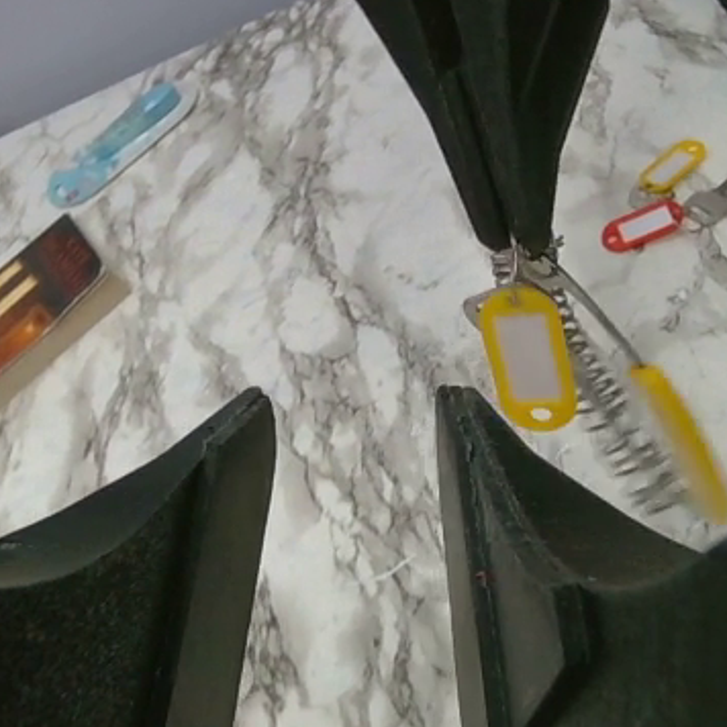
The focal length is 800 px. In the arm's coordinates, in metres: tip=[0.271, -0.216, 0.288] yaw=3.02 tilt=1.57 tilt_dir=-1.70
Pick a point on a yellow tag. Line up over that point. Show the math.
Yellow tag: at (525, 358)
Spot straight below the gripper: (620, 716)
Error right in the image ≈ 0.021 m, after correcting for the viewing angle (in raw pixels, the point is left of the landing spot)
Error up in the image ≈ 0.046 m
Image right, in the arm's axes = (cos(yaw), sin(yaw)) = (cos(3.02), sin(3.02)) = (-0.993, 0.121)
Image up, in the arm's axes = (-sin(yaw), cos(yaw)) = (-0.121, -0.993)
Move = error right × image right + error up × image up = 0.021 × (-0.993, 0.121) + 0.046 × (-0.121, -0.993) = (-0.026, -0.043) m
Goal = tip + move = (0.271, -0.216) + (-0.026, -0.043) = (0.245, -0.259) m
Length of the move = √((-0.026)² + (-0.043)²) = 0.050 m
Lined up to begin with (within 0.02 m)? 0.050 ≥ 0.02, so no
